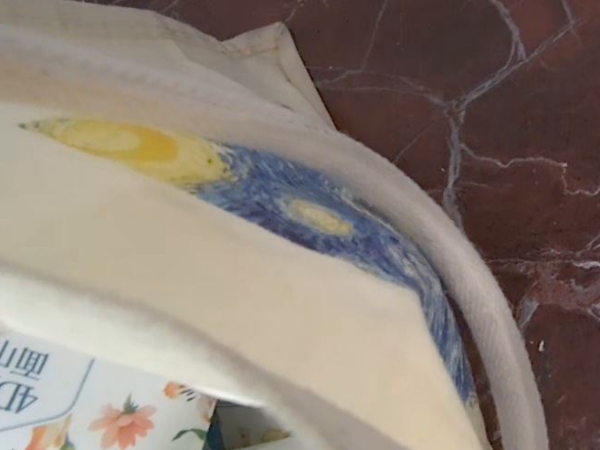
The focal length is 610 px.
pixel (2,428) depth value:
20.9 centimetres
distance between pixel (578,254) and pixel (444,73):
11.8 centimetres
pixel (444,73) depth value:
33.4 centimetres
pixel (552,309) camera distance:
30.8 centimetres
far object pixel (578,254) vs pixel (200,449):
Pixel (578,254)
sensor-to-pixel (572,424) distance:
30.2 centimetres
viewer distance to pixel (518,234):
31.6 centimetres
